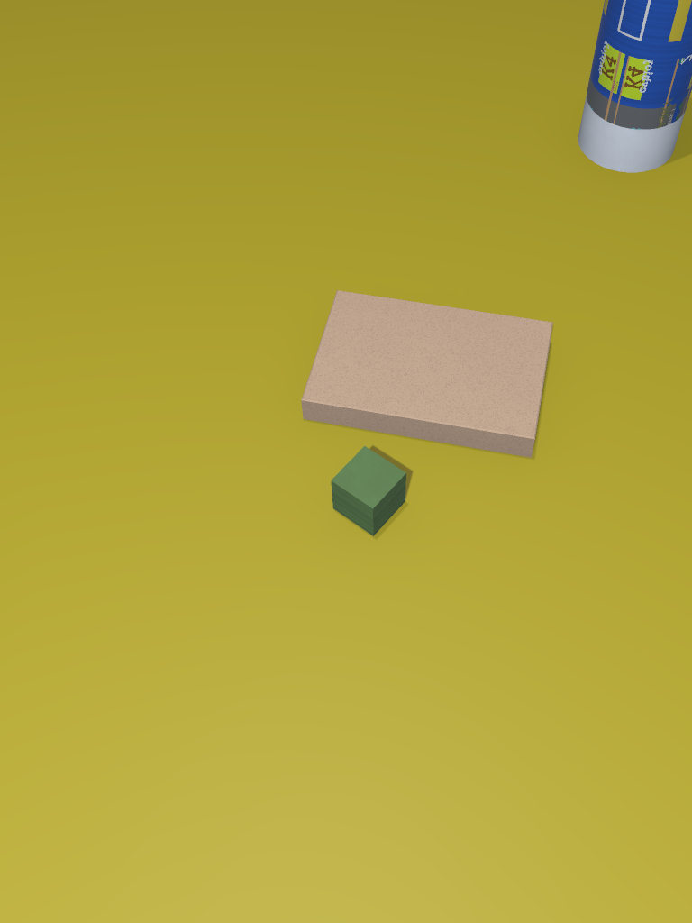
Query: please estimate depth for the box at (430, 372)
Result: 63.2 centimetres.
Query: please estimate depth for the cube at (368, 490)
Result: 57.1 centimetres.
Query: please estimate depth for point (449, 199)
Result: 75.6 centimetres.
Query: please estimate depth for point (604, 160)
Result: 76.7 centimetres.
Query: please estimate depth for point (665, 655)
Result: 54.1 centimetres.
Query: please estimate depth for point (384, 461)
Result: 58.2 centimetres.
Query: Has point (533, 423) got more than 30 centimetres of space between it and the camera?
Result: Yes.
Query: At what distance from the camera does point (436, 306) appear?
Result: 66.5 centimetres.
